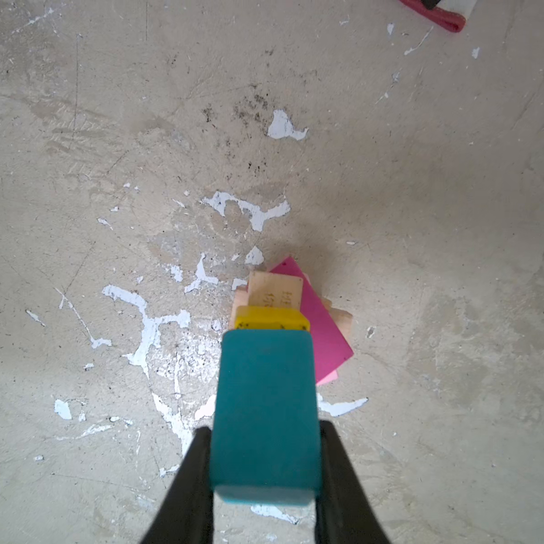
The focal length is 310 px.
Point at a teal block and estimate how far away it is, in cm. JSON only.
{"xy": [264, 463], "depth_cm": 8.0}
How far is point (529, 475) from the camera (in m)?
0.26
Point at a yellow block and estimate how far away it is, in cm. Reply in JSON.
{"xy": [252, 316], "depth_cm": 12.3}
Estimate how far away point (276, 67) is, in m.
0.24
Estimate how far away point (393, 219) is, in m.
0.25
